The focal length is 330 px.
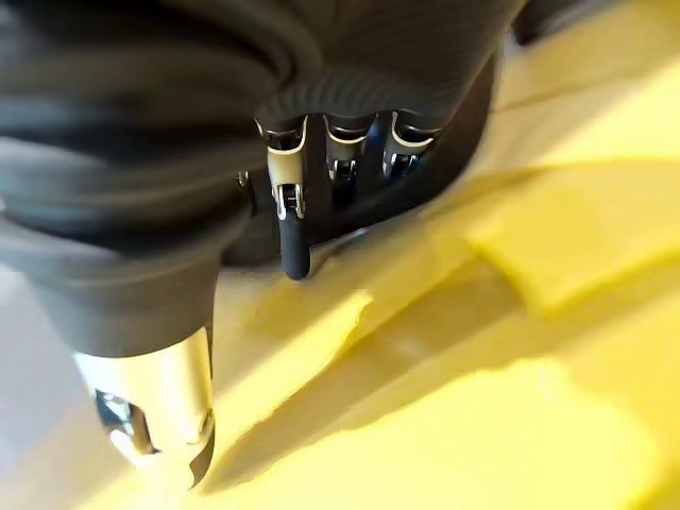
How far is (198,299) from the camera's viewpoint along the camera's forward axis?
0.228ft

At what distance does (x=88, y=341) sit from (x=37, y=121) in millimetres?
41

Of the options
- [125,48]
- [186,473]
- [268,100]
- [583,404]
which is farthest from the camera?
[583,404]

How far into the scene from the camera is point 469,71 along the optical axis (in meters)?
0.074

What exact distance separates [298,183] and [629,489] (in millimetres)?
167

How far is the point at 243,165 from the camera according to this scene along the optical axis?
60 mm

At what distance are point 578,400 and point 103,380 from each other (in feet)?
0.500

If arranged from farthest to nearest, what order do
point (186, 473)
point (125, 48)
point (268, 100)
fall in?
point (186, 473), point (268, 100), point (125, 48)

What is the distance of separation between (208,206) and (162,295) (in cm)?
1.9

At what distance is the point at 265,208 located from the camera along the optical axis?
180 millimetres

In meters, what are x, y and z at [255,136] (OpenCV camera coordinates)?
(-0.012, -0.024, 0.060)

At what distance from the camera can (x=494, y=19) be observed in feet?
0.202

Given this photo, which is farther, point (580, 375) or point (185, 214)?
point (580, 375)

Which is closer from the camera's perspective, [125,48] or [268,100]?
[125,48]

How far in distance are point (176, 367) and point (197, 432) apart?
2.8 centimetres

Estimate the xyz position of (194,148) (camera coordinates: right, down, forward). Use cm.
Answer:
(-1.9, -1.9, 5.1)

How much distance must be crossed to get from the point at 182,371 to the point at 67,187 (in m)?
0.047

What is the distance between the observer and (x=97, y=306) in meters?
0.059

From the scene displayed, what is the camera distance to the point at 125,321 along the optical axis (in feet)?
0.209

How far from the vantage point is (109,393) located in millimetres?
74

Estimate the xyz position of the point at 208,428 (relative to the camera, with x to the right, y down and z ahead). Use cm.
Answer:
(-3.3, 4.5, 9.7)

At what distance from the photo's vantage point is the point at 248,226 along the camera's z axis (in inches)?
7.23

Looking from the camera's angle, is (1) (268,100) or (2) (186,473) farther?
(2) (186,473)
